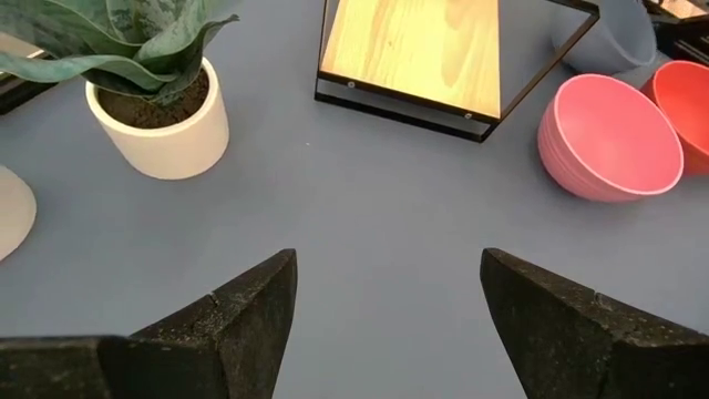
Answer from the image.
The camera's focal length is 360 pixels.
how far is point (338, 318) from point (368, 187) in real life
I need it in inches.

About 5.0 in, straight-line.

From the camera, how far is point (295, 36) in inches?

Somewhere near 16.3 in.

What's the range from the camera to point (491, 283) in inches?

Estimated at 3.9 in.

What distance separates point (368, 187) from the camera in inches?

Roughly 14.1 in.

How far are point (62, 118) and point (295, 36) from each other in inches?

Approximately 9.6 in.

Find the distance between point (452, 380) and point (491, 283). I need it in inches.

About 9.7 in apart.

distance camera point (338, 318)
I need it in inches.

Around 12.0 in.

